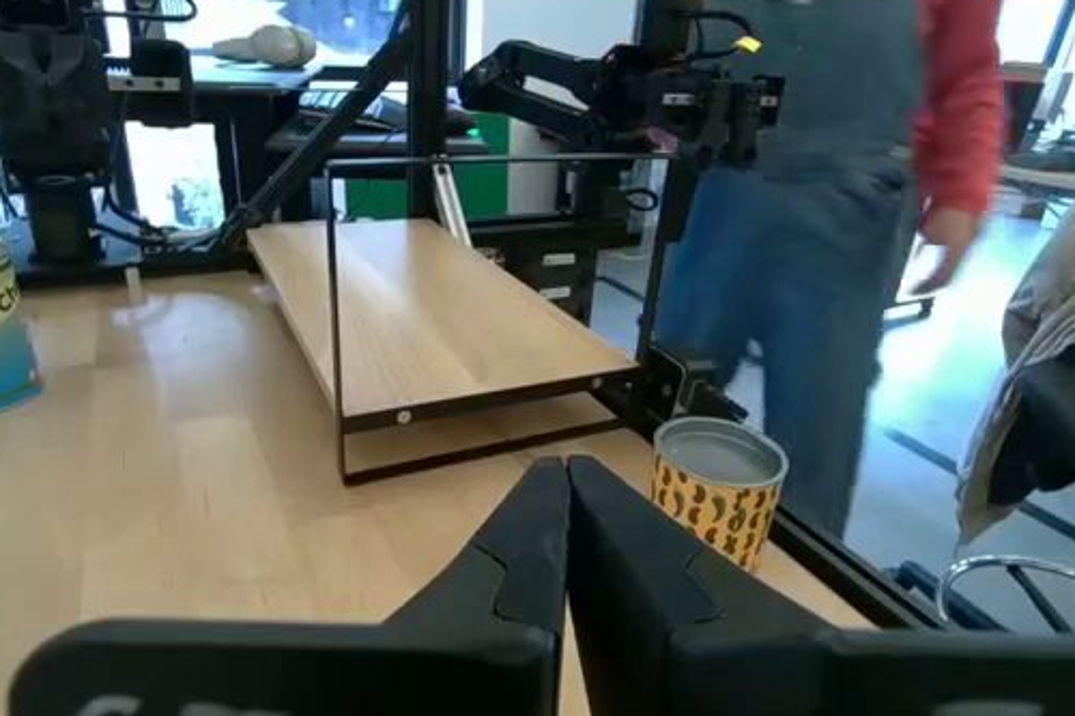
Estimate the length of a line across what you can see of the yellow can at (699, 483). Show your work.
Physical size ≈ 5.9 cm
Edge pixels: (654, 471), (776, 506)
Size in the image = √((776 - 654)² + (506 - 471)²) = 127 px
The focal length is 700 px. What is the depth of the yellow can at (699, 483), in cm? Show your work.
Depth = focal length · physical size / size in the image = 700 · 5.9 / 127 = 32.5 cm
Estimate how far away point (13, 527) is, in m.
0.35
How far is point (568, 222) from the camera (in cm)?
90.5
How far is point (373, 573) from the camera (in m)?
0.33
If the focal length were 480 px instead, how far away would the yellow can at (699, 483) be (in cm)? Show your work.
Depth = focal length · physical size / size in the image = 480 · 5.9 / 127 = 22.3 cm
